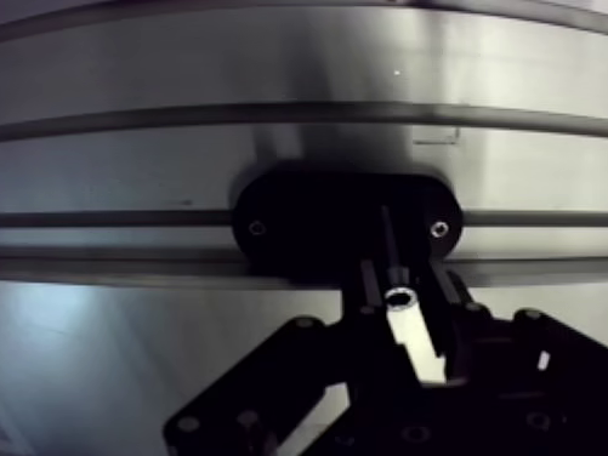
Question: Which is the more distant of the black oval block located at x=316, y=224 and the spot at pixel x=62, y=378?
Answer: the spot at pixel x=62, y=378

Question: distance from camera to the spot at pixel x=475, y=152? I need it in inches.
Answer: approx. 7.7 in

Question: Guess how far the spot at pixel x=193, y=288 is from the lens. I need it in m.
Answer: approx. 0.222 m

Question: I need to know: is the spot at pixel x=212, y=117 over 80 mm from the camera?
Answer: yes

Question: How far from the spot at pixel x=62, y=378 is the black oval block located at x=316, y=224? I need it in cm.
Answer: approx. 20.1 cm

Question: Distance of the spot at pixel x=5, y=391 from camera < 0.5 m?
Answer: yes

